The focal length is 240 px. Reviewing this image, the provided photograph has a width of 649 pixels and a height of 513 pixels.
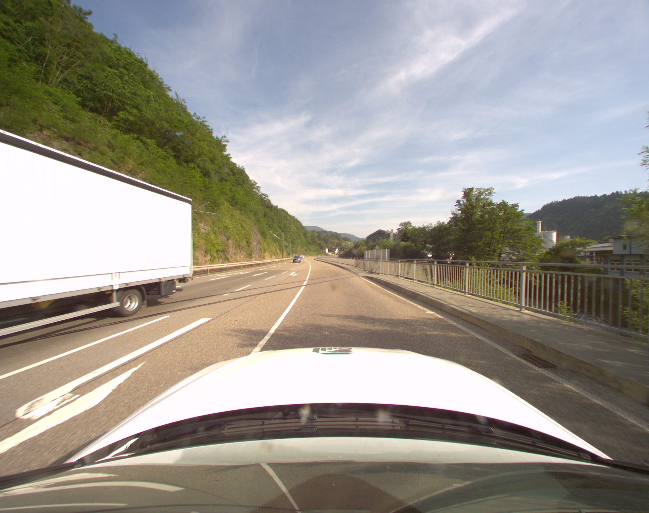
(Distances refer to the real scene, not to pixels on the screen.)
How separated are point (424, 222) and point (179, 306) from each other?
63.8 meters

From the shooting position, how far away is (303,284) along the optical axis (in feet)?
44.1

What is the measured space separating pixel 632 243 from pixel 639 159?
1.51 m

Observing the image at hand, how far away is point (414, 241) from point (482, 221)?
20965 mm

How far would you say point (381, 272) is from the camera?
63.4 feet

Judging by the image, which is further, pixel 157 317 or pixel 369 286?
pixel 369 286

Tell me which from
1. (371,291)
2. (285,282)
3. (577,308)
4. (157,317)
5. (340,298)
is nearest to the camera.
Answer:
(577,308)

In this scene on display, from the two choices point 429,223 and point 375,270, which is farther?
point 429,223

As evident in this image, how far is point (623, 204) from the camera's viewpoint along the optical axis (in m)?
4.09

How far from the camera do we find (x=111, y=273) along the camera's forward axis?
5.74 m

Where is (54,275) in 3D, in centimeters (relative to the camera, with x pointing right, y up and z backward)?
(-519, -37, -459)

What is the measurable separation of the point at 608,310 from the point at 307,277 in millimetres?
14688

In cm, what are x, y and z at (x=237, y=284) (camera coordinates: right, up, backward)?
(-511, -163, -1354)

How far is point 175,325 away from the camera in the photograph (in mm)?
5751

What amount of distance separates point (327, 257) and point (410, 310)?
63.0 m

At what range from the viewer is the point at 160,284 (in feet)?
25.6

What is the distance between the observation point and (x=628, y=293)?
12.6ft

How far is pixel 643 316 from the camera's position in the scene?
4.39 m

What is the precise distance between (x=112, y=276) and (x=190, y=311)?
2.05 metres

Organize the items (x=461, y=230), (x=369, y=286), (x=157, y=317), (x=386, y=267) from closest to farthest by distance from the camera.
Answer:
1. (x=157, y=317)
2. (x=369, y=286)
3. (x=386, y=267)
4. (x=461, y=230)

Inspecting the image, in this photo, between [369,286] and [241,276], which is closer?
[369,286]

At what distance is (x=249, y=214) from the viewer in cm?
6278

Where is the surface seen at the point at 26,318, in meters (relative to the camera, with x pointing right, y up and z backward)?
(-5.82, -1.20, -4.67)
